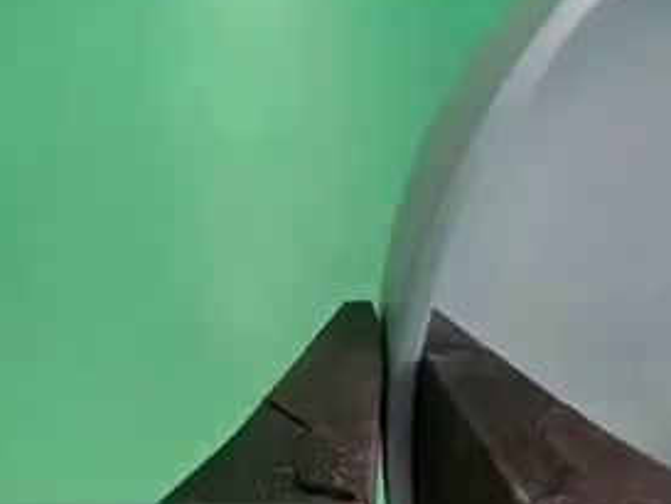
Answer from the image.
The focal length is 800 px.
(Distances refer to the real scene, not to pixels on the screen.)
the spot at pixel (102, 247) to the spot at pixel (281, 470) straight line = 26.0cm
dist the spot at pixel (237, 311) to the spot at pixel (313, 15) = 12.0cm
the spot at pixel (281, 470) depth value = 6.4cm
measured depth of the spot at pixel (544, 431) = 7.1cm
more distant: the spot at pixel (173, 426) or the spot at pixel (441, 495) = The spot at pixel (173, 426)
